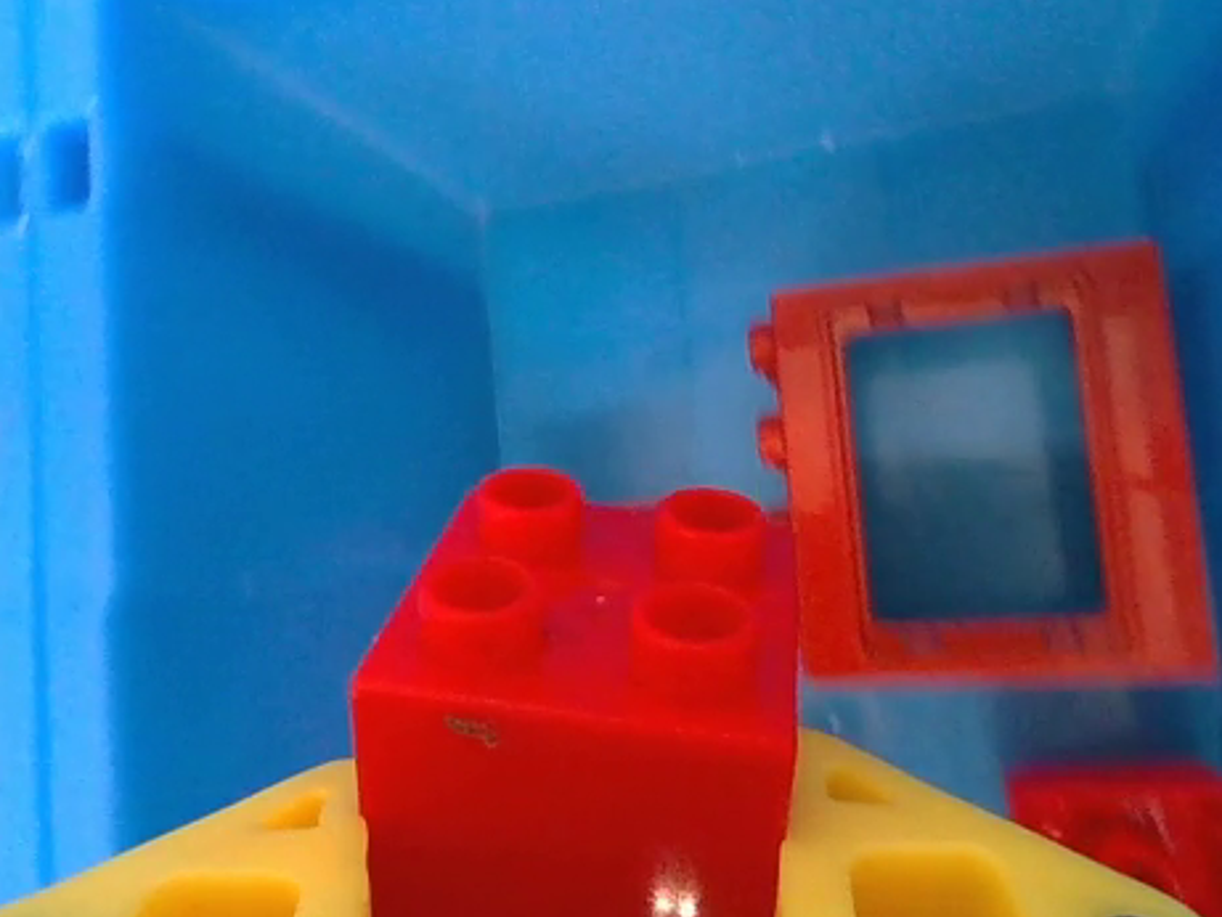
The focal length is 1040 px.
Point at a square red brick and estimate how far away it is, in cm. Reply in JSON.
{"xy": [576, 708], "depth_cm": 6.7}
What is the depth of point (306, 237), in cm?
16.0
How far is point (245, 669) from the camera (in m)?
0.136
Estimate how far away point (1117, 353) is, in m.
0.153
